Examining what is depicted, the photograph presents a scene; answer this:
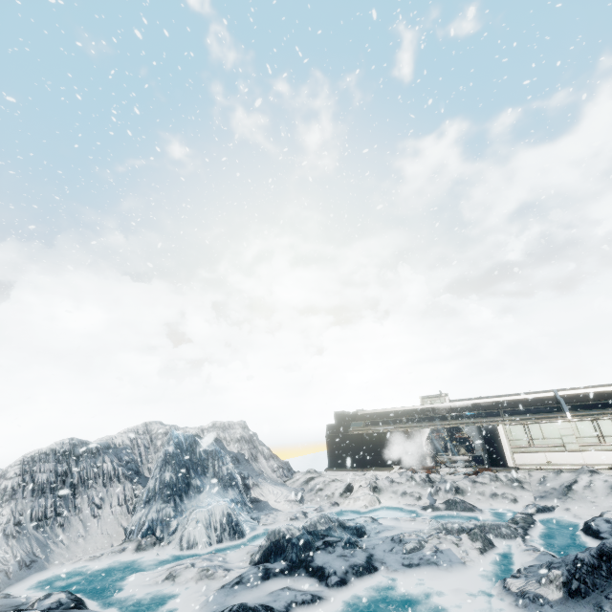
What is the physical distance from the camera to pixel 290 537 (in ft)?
39.1

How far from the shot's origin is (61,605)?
9242mm

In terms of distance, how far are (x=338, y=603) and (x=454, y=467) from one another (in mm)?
16581

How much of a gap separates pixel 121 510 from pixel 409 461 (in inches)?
780

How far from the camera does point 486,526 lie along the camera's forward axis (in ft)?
41.8

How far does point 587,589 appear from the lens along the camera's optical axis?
24.5ft

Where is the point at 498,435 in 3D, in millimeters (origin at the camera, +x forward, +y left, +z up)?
(21422, -13489, -9071)

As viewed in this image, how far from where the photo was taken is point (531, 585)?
838cm

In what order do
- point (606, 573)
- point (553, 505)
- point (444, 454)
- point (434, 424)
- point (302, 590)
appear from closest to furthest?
1. point (606, 573)
2. point (302, 590)
3. point (553, 505)
4. point (434, 424)
5. point (444, 454)

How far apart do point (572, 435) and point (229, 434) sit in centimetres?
2444

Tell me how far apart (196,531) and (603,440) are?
23.6m

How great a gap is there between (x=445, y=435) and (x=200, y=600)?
2570 cm

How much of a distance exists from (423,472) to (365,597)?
1412 centimetres

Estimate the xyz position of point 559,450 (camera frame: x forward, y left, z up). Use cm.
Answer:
(1939, -1609, -918)

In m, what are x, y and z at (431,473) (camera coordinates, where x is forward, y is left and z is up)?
(21.44, -8.81, -11.76)

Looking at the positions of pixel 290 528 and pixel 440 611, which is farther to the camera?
pixel 290 528

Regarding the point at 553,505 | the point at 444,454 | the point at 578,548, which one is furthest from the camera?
the point at 444,454

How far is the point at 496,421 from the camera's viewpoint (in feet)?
71.9

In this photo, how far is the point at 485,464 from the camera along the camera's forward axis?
21.1m

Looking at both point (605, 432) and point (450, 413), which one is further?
point (450, 413)

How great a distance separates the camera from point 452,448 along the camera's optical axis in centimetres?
2973

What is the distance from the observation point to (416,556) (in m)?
11.0

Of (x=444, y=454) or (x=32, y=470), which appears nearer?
(x=32, y=470)
